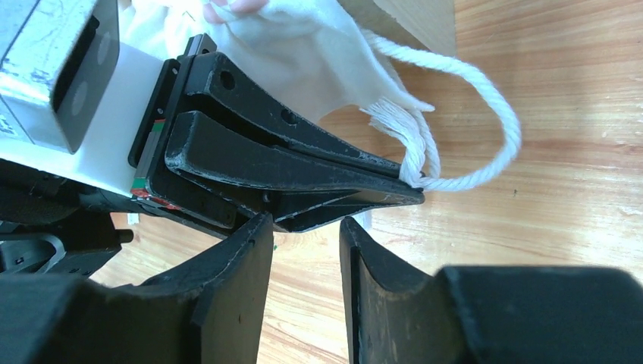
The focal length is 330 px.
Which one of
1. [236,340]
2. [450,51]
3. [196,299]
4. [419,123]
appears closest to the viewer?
[196,299]

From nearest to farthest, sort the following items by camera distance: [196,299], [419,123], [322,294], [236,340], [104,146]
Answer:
[196,299] → [236,340] → [104,146] → [419,123] → [322,294]

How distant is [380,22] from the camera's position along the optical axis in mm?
138

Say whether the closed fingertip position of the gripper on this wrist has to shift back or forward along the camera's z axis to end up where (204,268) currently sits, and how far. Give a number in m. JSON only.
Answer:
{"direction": "back", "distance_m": 0.064}

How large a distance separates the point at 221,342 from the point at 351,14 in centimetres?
12.8

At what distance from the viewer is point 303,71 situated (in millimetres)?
176

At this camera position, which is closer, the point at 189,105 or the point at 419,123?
the point at 189,105

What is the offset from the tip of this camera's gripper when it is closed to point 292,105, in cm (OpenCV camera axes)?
(-0.9, -6.1, 3.8)

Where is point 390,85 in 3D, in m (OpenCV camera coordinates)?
(0.035, -0.046, 0.157)

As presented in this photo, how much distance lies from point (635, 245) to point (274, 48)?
21.7 centimetres

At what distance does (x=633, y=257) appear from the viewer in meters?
0.173

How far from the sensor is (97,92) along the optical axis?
10.1 centimetres

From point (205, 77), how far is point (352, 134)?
0.164 metres

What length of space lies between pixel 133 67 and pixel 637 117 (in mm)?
240

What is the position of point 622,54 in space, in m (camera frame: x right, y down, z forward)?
(0.162, -0.067, 0.172)

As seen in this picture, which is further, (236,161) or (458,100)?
(458,100)

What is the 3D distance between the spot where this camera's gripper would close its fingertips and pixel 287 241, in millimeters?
176

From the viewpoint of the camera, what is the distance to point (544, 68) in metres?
0.191

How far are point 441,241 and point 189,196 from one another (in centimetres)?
17.9

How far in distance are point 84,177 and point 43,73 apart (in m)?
0.043

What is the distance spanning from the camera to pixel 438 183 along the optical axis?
160mm

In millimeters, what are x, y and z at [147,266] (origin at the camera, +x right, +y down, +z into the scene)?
(-260, 132, 492)

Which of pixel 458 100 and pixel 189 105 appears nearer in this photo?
pixel 189 105

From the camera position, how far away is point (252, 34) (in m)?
0.158

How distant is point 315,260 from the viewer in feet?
0.986

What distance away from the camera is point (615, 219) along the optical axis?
17.7 centimetres

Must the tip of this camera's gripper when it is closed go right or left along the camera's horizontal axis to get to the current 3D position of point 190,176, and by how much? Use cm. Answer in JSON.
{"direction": "left", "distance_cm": 4.1}
